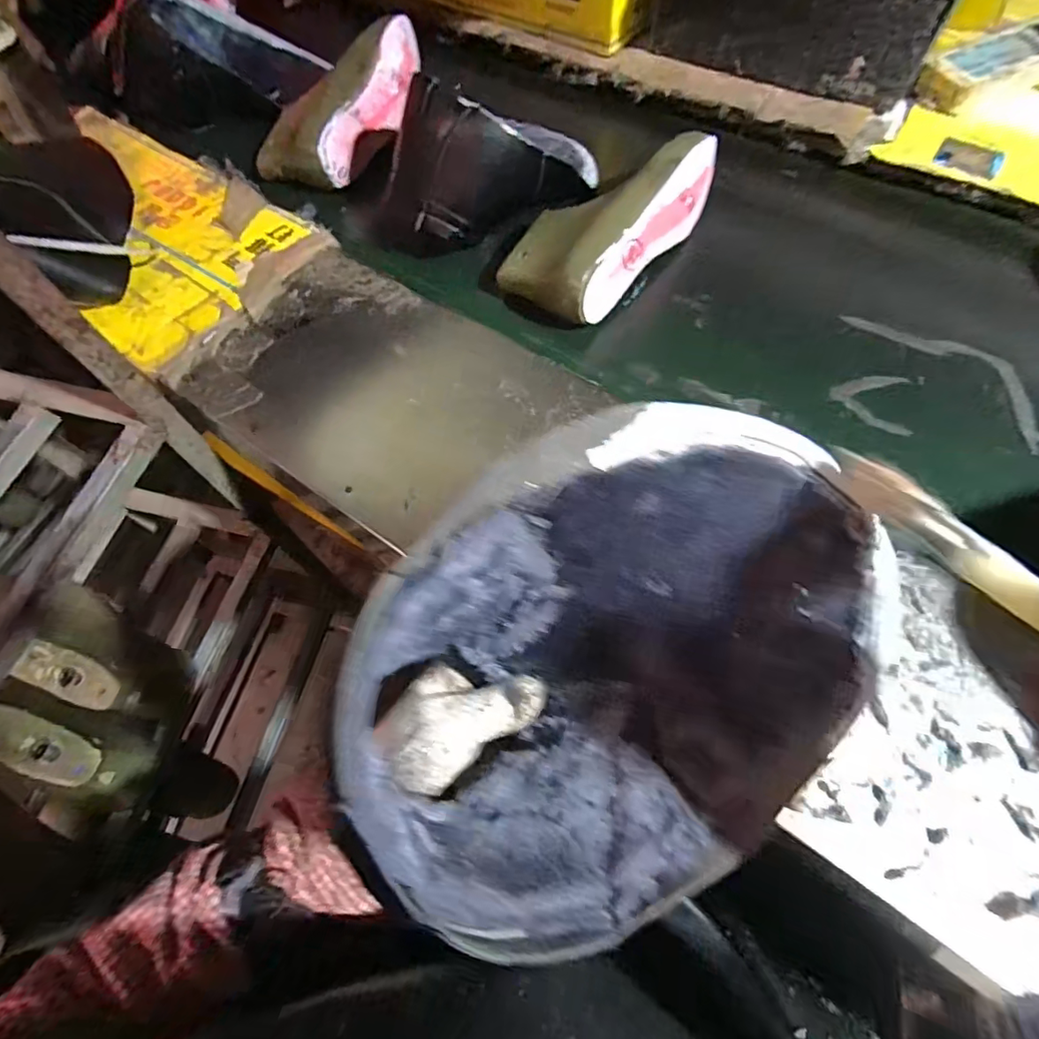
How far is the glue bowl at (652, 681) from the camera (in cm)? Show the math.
Endpoints: (389, 894), (829, 454)
True span ≈ 27.8 cm
Span in pixels = √((829 - 389)² + (894 - 454)²) = 622 px
Focal length ≈ 530 px
Distance = focal length × true span / span in pixels = 530 × 27.8 / 622 = 23.7 cm
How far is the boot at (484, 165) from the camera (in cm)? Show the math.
Endpoints: (399, 131), (596, 190)
True span ≈ 21.7 cm
Span in pixels = √((596 - 399)² + (190 - 131)²) = 206 px
Distance = focal length × true span / span in pixels = 530 × 21.7 / 206 = 55.8 cm
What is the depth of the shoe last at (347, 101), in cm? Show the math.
Endpoints: (261, 177), (412, 25)
True span ≈ 26.2 cm
Span in pixels = √((412 - 261)² + (177 - 25)²) = 214 px
Distance = focal length × true span / span in pixels = 530 × 26.2 / 214 = 64.9 cm
